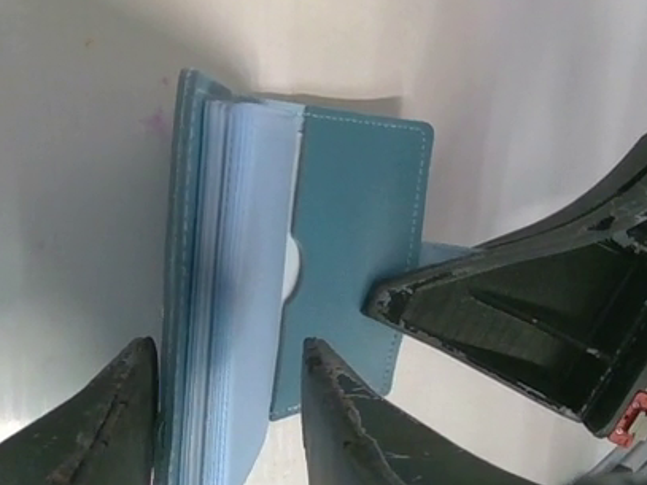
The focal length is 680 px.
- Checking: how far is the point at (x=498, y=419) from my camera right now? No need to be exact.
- It's 15 inches away.
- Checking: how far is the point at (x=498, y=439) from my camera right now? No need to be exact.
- It's 15 inches away.
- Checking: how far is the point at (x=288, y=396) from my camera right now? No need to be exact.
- It's 9 inches away.
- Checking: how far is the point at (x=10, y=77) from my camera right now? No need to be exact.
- It's 6 inches away.
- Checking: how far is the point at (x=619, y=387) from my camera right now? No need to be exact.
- It's 9 inches away.
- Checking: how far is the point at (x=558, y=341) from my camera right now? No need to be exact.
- It's 9 inches away.
